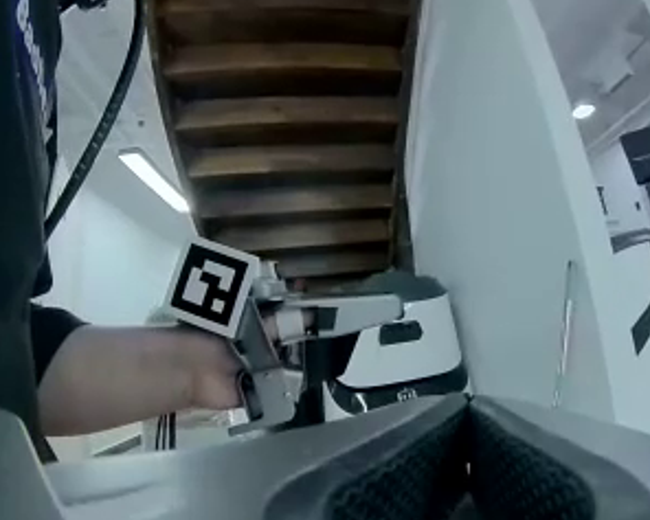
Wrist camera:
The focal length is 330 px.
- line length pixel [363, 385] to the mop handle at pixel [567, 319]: 76 centimetres.
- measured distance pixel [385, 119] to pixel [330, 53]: 43 centimetres.
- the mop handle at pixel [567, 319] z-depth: 59 centimetres.
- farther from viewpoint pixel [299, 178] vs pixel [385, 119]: Pixel [299, 178].
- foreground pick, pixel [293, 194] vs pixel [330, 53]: Pixel [330, 53].
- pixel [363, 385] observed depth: 116 centimetres.
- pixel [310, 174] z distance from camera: 205 centimetres.
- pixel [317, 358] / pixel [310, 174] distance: 184 centimetres.
